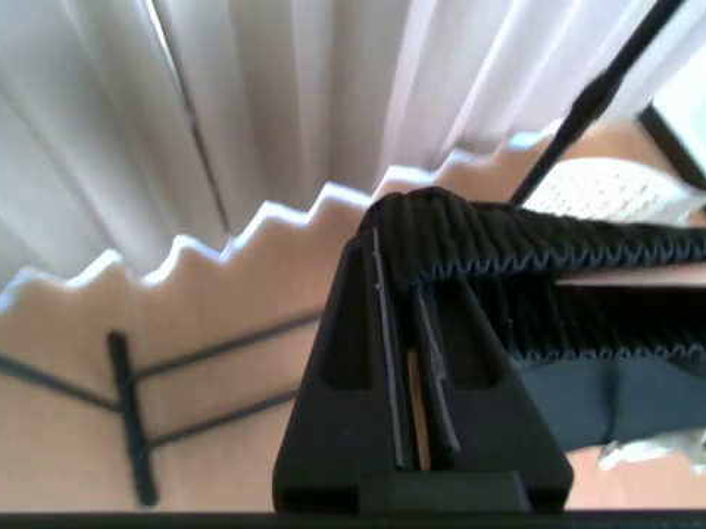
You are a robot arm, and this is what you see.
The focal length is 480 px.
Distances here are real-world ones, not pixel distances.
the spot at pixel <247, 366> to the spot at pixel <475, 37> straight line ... 0.849 m
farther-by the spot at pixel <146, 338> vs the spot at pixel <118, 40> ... 0.474 m
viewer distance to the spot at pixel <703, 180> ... 1.349 m
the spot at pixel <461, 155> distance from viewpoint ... 1.337 m
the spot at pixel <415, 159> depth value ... 1.243 m
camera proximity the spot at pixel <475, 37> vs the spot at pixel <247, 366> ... the spot at pixel <475, 37>
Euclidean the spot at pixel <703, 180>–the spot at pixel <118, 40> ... 1.493 m
